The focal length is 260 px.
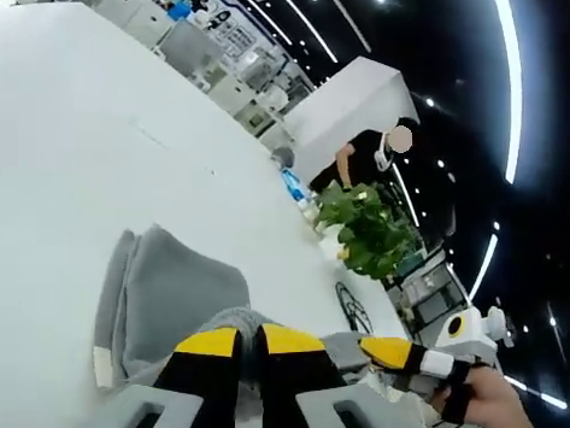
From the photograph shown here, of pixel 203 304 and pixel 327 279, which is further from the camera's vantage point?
pixel 327 279

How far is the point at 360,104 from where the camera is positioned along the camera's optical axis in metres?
2.97

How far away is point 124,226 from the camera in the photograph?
0.24 m

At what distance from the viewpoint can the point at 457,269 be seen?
4659 millimetres

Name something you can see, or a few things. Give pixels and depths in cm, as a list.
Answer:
- grey towel [172,299]: 23.6 cm

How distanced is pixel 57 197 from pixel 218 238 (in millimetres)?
249

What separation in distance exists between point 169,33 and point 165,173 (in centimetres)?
217.6

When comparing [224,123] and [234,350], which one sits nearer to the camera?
[234,350]

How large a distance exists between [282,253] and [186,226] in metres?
0.27

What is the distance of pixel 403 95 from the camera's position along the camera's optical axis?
309.6 centimetres

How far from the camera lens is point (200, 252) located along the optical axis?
1.089 ft

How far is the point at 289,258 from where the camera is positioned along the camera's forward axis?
57.3 centimetres

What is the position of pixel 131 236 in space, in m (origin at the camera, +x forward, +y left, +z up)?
(0.244, 0.168, -0.026)

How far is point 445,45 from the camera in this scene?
2.26 m

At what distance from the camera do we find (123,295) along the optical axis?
19.3 cm

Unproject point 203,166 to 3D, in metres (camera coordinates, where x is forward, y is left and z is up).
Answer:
(0.488, 0.164, 0.095)

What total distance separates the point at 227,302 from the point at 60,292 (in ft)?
0.66
